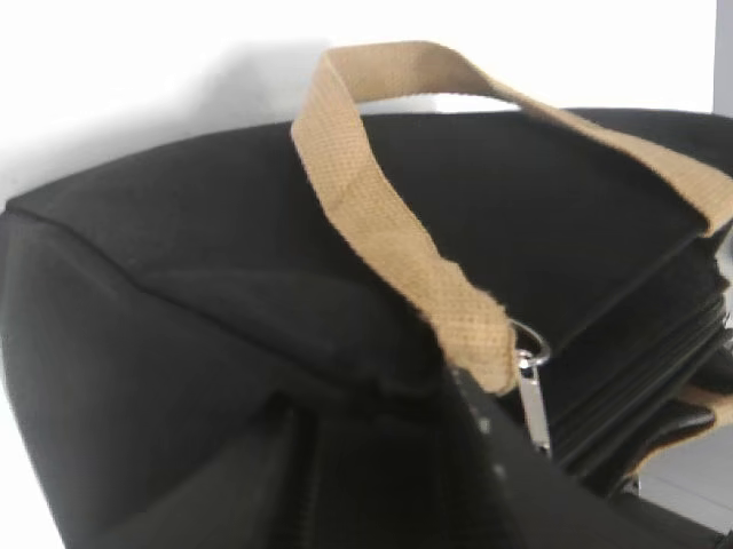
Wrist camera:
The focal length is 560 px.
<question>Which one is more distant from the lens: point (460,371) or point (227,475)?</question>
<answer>point (460,371)</answer>
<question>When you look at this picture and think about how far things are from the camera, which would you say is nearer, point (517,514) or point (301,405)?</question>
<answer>point (517,514)</answer>
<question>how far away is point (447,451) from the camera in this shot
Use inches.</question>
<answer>4.0in</answer>
